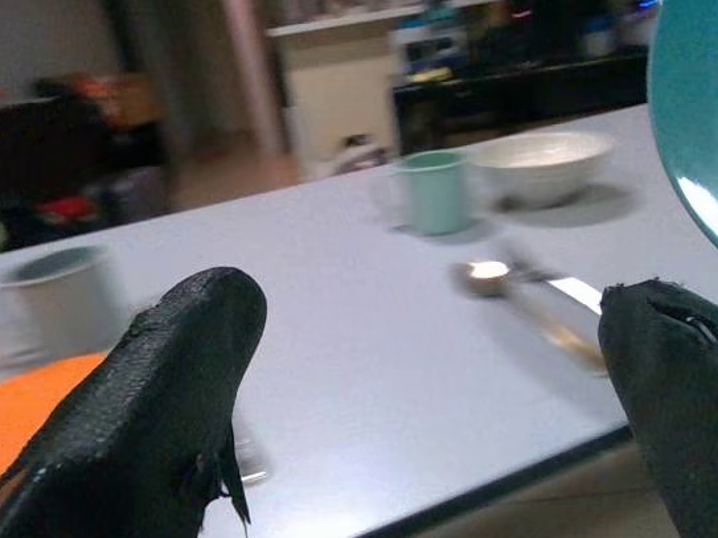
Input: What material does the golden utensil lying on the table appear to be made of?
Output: It appears to be metal.
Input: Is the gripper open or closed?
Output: The gripper is open, with its two dark fingers spread well apart.
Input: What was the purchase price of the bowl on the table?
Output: The photo cannot show that.
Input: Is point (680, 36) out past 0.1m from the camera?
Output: Yes.
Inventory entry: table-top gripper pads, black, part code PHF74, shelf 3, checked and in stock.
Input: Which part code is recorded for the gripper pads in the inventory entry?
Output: PHF74
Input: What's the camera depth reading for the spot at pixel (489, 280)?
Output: 0.478m.
